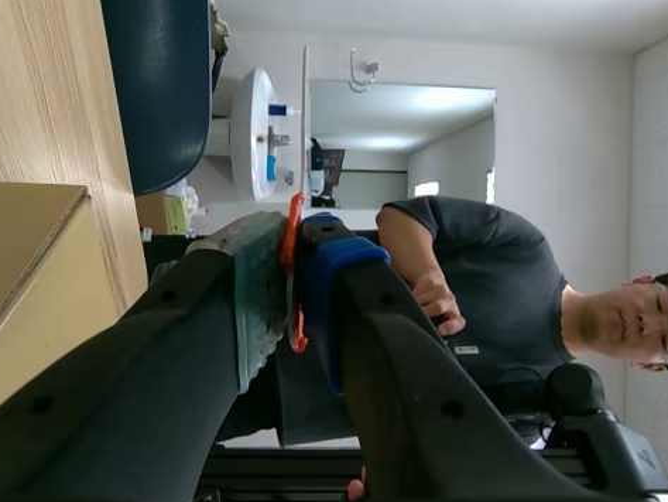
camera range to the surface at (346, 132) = 3.26 meters
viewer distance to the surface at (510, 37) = 2.64 meters
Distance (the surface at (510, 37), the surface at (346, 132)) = 1.06 meters
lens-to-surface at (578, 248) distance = 2.81 meters
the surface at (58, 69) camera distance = 0.39 meters
